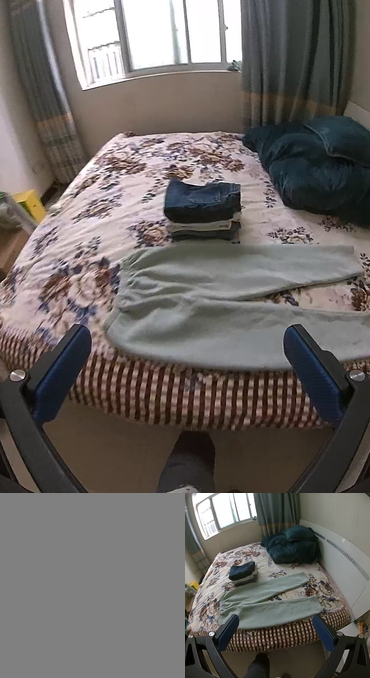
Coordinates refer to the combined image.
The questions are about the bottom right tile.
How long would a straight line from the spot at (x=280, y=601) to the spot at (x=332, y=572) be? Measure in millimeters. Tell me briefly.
The distance separating the spot at (x=280, y=601) and the spot at (x=332, y=572) is roughly 694 mm.

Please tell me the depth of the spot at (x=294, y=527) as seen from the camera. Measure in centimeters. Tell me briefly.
The spot at (x=294, y=527) has a depth from the camera of 108.6 cm.

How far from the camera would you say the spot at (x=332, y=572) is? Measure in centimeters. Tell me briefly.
From the lens, the spot at (x=332, y=572) is about 87.1 cm away.

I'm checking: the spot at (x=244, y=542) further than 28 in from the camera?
Yes.

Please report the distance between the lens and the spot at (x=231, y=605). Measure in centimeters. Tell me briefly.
Relative to the camera, the spot at (x=231, y=605) sits at a depth of 69.7 cm.

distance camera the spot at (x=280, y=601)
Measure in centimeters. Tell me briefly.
Seen from the camera, the spot at (x=280, y=601) lies at a depth of 70.5 cm.

